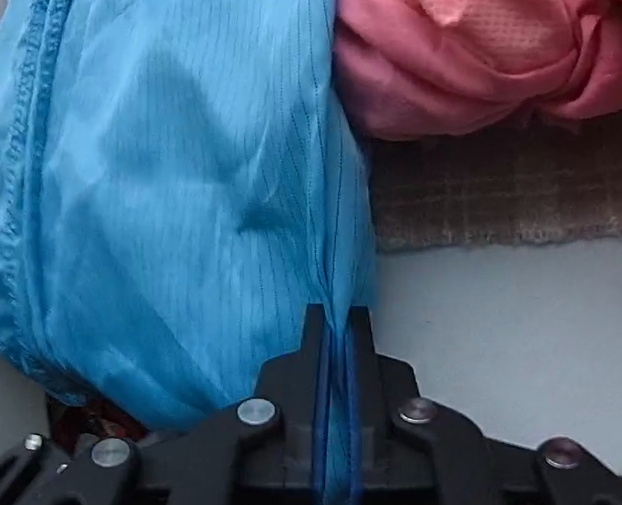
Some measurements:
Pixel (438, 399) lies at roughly 13.8 cm from the camera.
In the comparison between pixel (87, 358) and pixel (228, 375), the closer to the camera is pixel (228, 375).
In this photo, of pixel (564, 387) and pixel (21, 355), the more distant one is pixel (21, 355).
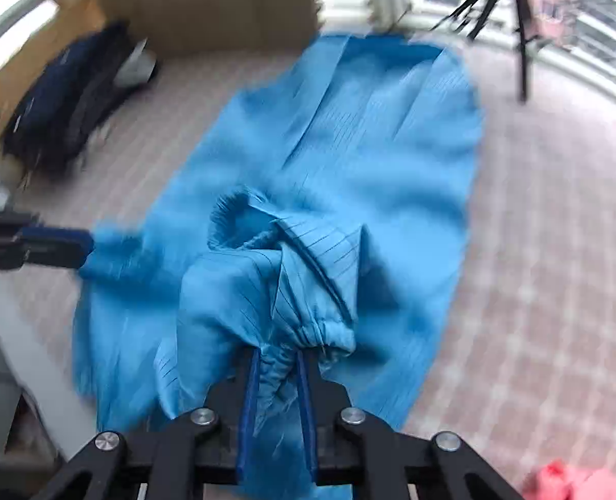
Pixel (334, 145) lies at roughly 29.2 cm from the camera.
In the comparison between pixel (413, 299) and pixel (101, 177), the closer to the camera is pixel (413, 299).
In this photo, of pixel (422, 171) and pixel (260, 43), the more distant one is pixel (260, 43).
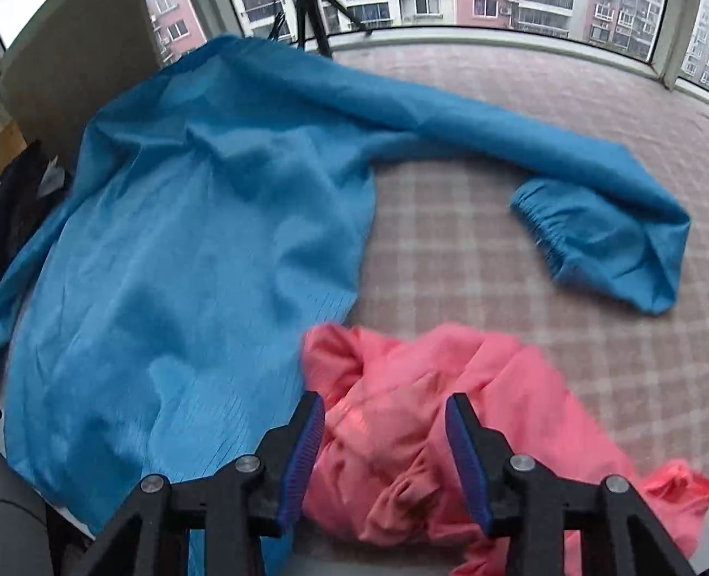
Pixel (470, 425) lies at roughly 9.2 cm from the camera.
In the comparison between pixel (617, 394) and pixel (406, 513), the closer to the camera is pixel (406, 513).
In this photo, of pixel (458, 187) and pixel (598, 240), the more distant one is pixel (458, 187).
